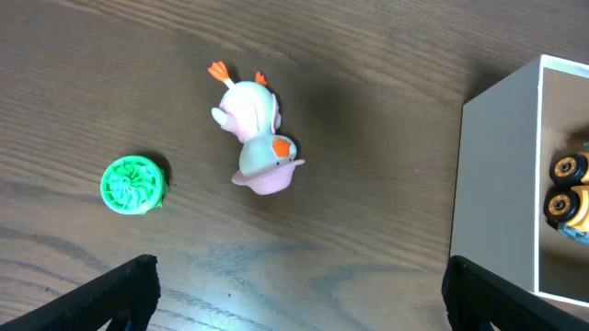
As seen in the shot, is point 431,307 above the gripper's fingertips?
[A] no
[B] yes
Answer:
A
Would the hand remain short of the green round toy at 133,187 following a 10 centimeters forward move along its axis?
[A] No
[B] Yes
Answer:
B
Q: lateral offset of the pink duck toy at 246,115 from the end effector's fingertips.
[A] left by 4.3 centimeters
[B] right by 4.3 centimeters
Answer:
A
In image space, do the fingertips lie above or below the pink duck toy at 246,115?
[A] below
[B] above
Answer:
A
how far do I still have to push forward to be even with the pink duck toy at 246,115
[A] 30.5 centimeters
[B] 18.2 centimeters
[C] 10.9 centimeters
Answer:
B
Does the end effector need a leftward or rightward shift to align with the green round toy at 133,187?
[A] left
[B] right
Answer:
A
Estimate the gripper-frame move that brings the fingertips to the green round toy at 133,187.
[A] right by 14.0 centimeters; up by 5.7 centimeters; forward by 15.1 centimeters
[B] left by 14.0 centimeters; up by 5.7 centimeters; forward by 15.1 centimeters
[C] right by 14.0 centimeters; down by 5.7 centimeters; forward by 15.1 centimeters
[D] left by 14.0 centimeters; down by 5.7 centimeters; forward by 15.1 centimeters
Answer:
D
